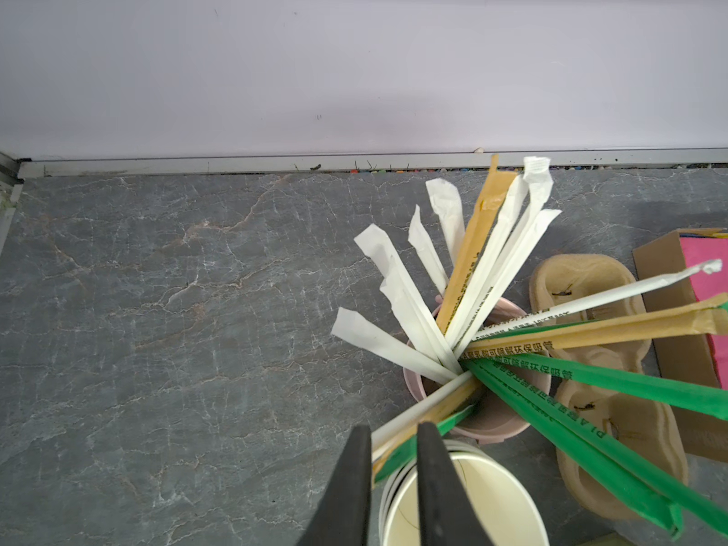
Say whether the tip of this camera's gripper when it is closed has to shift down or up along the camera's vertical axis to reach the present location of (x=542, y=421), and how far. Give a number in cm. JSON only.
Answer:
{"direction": "down", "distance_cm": 3.7}

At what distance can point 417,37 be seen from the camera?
270 millimetres

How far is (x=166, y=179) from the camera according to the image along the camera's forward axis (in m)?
0.389

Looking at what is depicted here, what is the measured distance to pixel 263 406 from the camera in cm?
31.4

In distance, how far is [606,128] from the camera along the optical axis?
0.368m

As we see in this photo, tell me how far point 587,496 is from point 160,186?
52.1 cm

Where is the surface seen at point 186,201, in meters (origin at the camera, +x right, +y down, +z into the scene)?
(-0.206, -0.079, 0.380)

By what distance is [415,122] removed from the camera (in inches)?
14.18

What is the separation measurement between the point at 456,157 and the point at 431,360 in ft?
0.918

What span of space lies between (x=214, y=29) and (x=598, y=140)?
0.457 m

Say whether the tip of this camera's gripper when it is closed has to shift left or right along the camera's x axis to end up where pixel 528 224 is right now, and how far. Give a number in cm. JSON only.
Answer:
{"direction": "right", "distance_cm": 7.8}

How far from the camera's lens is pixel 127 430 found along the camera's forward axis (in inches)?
12.39

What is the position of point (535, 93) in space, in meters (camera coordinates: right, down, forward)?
(0.190, -0.185, 0.321)

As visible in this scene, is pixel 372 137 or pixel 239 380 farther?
pixel 372 137

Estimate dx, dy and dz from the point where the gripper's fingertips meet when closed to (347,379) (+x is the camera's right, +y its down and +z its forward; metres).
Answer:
(-0.022, 0.052, 0.223)

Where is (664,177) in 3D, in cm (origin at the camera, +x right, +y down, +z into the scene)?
(39.4, -11.7, 36.7)

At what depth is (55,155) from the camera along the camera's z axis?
408 millimetres

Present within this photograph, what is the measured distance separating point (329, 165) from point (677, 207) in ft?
1.452

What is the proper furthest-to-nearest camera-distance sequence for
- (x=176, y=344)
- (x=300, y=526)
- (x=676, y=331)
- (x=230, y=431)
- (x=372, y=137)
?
1. (x=372, y=137)
2. (x=176, y=344)
3. (x=230, y=431)
4. (x=300, y=526)
5. (x=676, y=331)

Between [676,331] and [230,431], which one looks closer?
[676,331]

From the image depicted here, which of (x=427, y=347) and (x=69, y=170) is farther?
(x=69, y=170)

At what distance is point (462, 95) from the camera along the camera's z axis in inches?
12.73

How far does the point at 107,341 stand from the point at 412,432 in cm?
34.1

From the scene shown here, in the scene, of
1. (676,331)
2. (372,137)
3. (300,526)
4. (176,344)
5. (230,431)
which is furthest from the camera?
(372,137)

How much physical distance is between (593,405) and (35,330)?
571 mm

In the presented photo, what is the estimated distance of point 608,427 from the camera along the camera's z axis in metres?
0.283

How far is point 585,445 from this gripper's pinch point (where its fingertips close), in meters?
0.138
